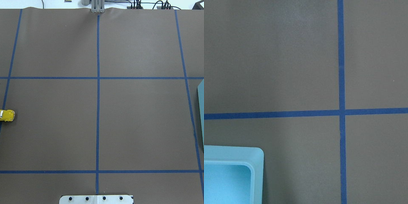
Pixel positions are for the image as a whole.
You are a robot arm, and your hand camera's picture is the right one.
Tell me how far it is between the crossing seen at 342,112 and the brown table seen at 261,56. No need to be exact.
17 cm

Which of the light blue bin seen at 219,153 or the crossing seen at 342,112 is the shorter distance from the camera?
the light blue bin

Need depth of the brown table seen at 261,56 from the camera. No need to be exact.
34 cm

